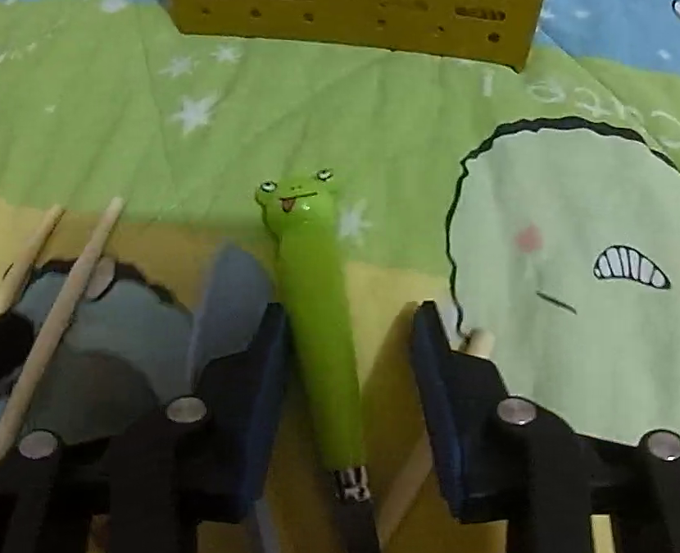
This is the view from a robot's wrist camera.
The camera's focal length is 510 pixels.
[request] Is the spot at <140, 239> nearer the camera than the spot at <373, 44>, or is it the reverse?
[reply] Closer: the spot at <140, 239>
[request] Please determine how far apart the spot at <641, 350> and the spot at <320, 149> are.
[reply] Approximately 11.5 centimetres.
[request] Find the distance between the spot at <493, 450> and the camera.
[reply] 7.8 centimetres from the camera.
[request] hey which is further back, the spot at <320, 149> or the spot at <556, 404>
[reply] The spot at <320, 149> is farther.
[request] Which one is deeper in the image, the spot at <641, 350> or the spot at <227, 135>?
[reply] the spot at <227, 135>
